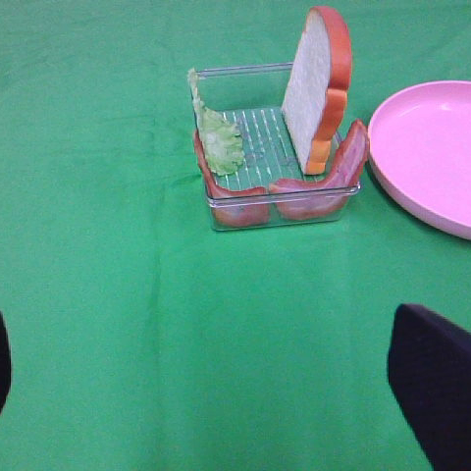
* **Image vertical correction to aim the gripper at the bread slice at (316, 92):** Up.
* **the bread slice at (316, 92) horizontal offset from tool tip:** Right 11.1 centimeters.
